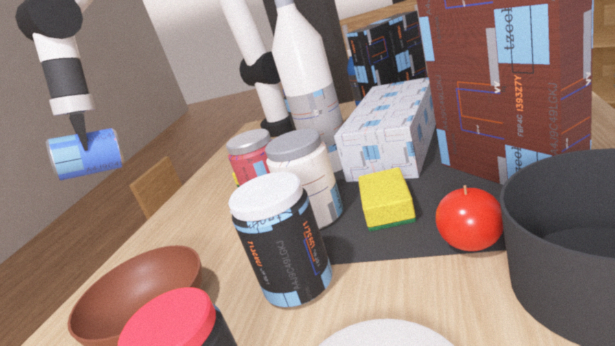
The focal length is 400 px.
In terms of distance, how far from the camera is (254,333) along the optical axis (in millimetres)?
435

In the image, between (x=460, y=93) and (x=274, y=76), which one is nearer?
(x=460, y=93)

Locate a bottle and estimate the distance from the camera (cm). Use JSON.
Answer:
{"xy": [307, 77], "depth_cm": 66.5}

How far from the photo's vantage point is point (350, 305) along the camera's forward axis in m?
0.433

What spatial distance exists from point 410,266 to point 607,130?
40.2 cm

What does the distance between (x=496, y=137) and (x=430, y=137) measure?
0.727 feet

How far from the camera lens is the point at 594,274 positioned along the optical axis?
0.282 metres

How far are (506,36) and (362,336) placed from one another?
0.359 metres

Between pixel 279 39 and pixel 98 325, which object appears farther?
pixel 279 39

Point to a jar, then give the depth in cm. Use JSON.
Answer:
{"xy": [281, 238], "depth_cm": 41.0}

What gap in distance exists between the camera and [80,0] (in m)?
0.680

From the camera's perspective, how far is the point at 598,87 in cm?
189.3

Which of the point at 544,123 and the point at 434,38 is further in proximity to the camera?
the point at 434,38

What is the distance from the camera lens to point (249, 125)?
3.920ft

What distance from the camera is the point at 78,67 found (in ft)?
2.246

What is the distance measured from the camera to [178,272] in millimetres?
552

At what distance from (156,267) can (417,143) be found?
0.436m

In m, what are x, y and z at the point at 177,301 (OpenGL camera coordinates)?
(-0.104, -0.103, -0.319)

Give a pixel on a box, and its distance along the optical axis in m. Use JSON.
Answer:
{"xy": [388, 51], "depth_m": 0.867}

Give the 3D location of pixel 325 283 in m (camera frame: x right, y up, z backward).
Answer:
(0.021, -0.126, -0.457)

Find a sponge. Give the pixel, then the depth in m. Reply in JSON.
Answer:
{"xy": [386, 200], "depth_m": 0.530}
